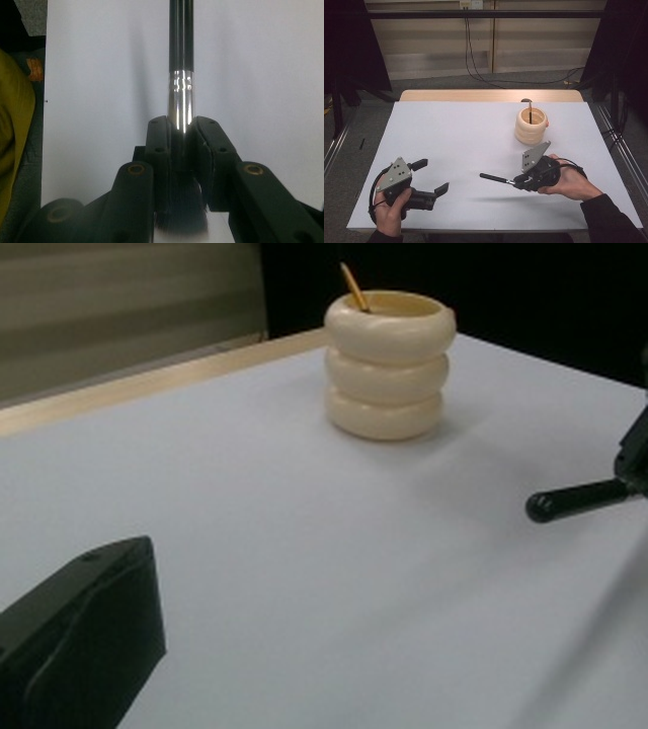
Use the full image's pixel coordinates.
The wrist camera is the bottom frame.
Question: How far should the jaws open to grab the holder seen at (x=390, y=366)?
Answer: 9.8 cm, roughly.

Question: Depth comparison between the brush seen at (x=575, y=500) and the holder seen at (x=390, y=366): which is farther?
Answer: The holder, it's more distant.

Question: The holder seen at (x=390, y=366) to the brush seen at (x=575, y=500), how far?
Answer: Looks like 22.5 cm.

